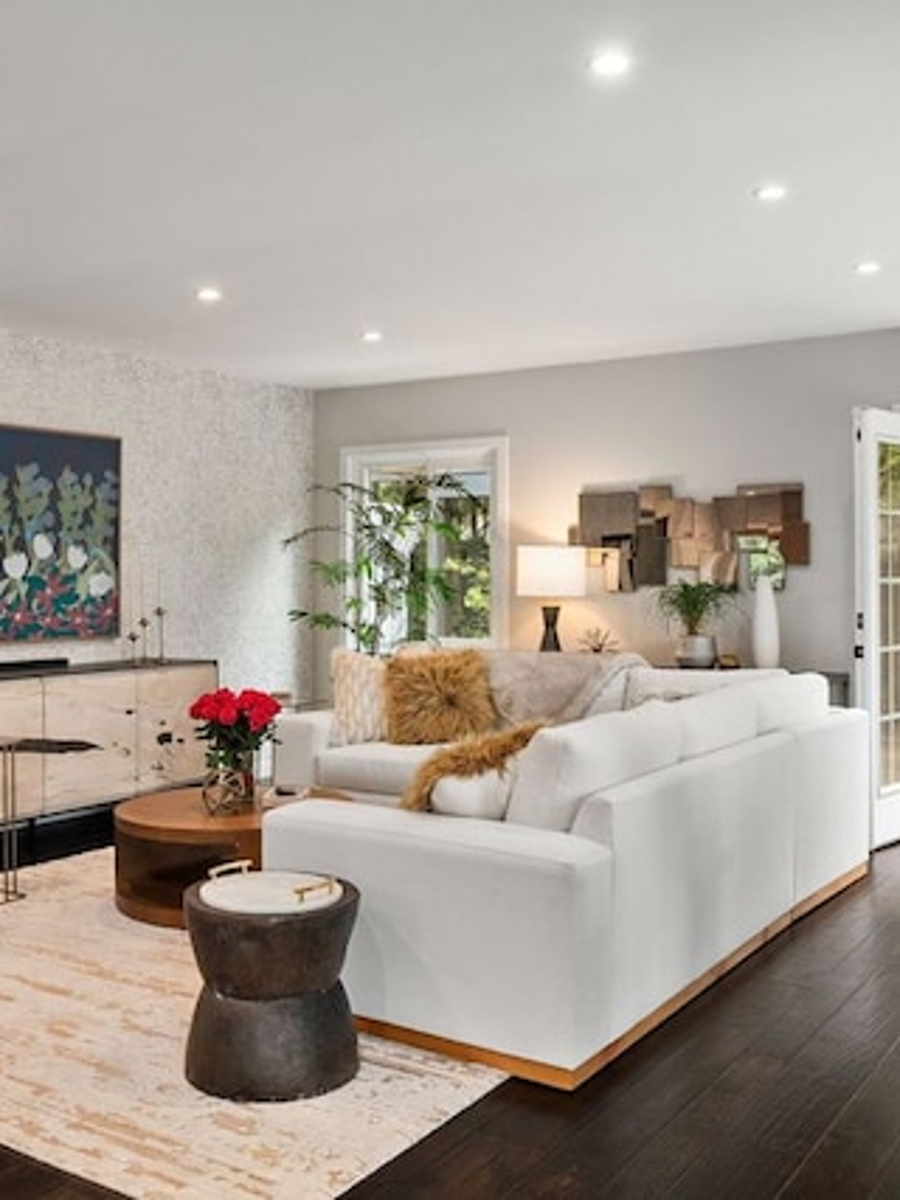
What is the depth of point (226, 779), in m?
4.574
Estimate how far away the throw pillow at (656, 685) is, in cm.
545.3
